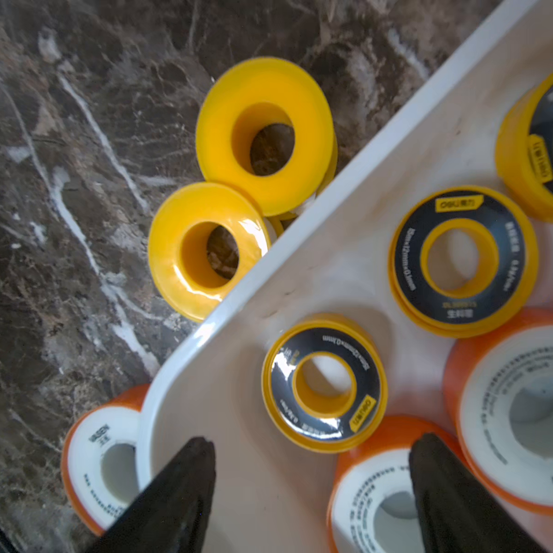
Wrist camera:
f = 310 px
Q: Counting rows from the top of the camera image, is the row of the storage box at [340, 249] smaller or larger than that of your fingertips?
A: smaller
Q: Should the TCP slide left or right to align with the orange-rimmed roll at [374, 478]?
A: right
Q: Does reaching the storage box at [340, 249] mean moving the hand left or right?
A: right
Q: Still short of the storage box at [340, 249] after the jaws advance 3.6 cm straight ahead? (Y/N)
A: Y
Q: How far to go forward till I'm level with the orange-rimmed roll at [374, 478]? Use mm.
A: 18
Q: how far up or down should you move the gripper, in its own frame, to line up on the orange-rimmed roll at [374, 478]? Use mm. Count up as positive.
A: -42
